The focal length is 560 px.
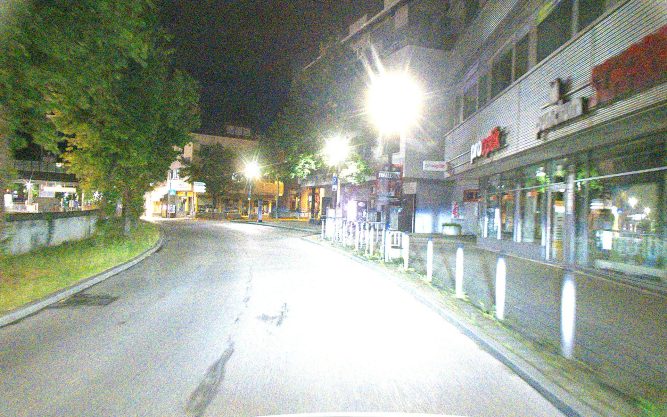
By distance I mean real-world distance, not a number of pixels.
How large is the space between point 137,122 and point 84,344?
11.1m

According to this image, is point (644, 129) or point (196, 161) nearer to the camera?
point (644, 129)

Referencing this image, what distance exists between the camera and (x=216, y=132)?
6873 centimetres

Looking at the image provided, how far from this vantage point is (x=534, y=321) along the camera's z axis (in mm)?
7517

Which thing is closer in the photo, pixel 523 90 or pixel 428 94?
pixel 523 90

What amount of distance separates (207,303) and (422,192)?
26.7 m

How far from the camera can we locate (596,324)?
740 centimetres

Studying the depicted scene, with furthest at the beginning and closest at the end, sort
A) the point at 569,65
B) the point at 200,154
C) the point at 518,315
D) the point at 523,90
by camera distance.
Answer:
the point at 200,154 → the point at 523,90 → the point at 569,65 → the point at 518,315

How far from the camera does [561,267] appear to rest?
1458 cm

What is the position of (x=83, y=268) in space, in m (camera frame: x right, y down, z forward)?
(-5.64, 1.33, 12.38)

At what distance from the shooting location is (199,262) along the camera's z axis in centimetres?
1563

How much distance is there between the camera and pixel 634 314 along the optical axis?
26.8 feet

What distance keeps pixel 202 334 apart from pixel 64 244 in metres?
13.6

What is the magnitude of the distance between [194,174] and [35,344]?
5818cm

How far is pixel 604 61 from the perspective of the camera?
1045 cm

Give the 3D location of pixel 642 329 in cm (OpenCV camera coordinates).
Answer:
(381, 149, 703)

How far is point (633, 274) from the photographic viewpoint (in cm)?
1257

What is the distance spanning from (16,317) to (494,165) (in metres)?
16.1

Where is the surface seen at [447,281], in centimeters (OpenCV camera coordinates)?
(220, 148, 1141)

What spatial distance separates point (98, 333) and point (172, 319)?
117cm

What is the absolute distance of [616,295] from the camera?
9.92 metres

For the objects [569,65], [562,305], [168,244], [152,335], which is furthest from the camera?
[168,244]

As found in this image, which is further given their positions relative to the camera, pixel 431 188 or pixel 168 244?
pixel 431 188
